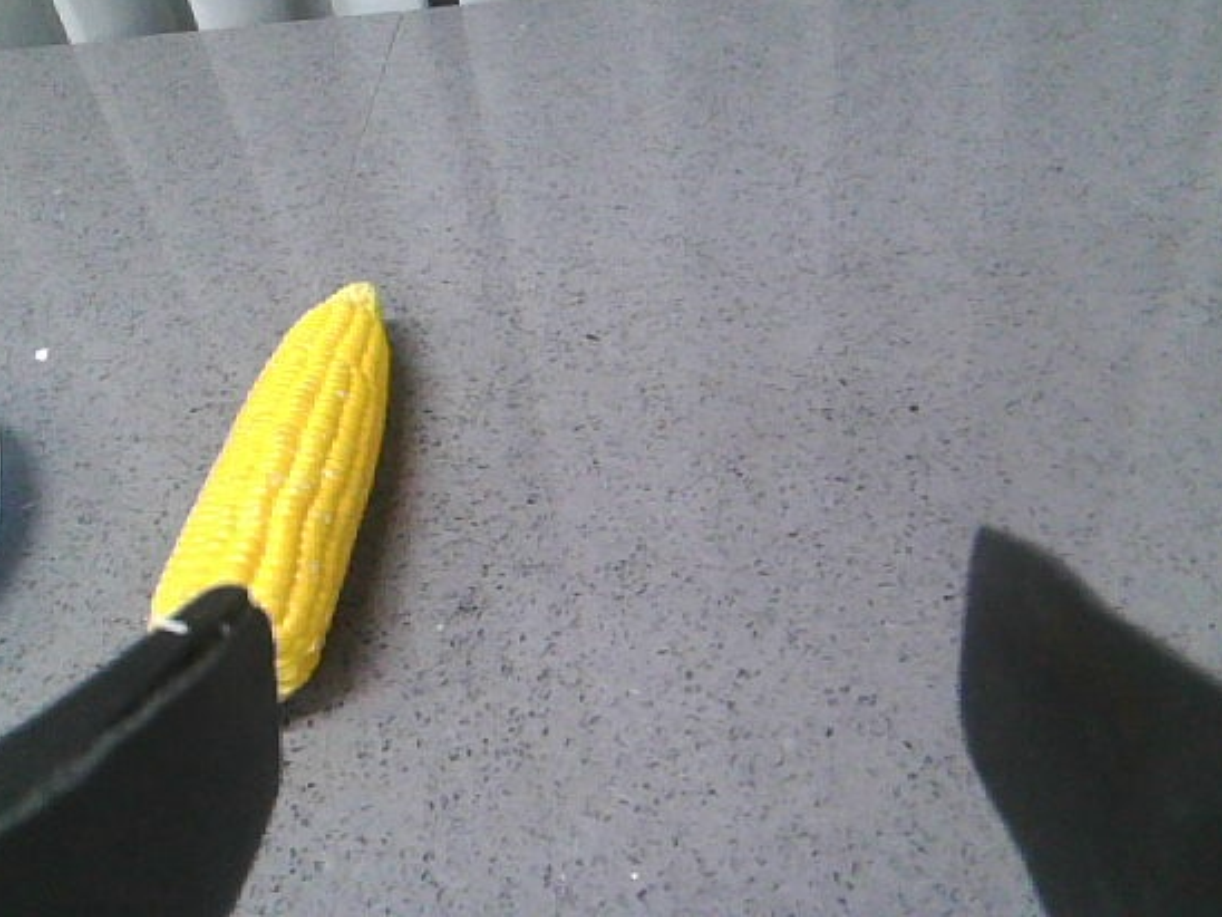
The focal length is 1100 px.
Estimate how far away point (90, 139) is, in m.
0.619
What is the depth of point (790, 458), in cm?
37.5
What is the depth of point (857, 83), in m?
0.582
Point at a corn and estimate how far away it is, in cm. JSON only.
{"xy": [277, 516], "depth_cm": 31.2}
